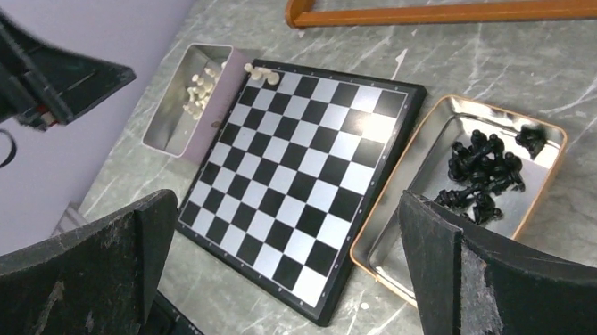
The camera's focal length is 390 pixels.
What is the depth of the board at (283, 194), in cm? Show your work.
Actual size ≈ 28.0 cm
Endpoints: (248, 278), (336, 72)
Apparent size = √((336 - 248)² + (278 - 72)²) = 224 px
Distance from the camera = focal length × actual size / apparent size = 390 × 28.0 / 224 = 48.8 cm
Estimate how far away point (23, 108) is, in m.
0.315
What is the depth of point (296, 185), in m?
0.473
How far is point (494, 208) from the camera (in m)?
0.358
